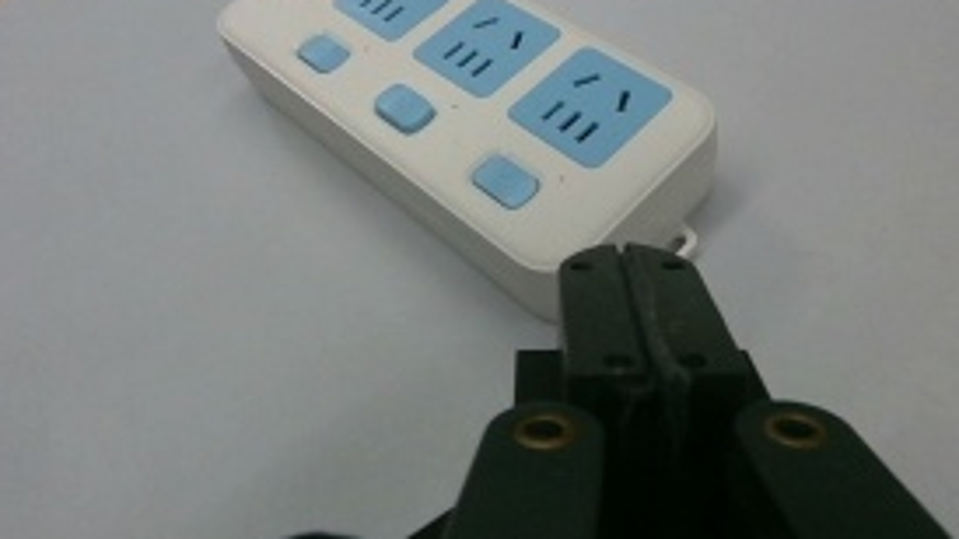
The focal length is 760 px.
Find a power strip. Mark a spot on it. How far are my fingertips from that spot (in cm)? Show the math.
Where the fingertips would meet: at (624, 306), depth ≈ 11.4 cm
Power strip: at (537, 141), depth ≈ 20.6 cm
Forward = object depth − fingertip depth = 20.6 − 11.4 = 9.2 cm
Right of the fingertips ≈ -1.6 cm
Down from the fingertips ≈ -3.8 cm
Straight-line distance = √(forward² + right² + down²) = √(9.2² + (-1.6)² + (-3.8)²) = 10.1 cm
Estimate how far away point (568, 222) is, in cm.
19.2
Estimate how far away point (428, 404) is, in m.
0.20
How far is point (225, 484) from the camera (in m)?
0.20
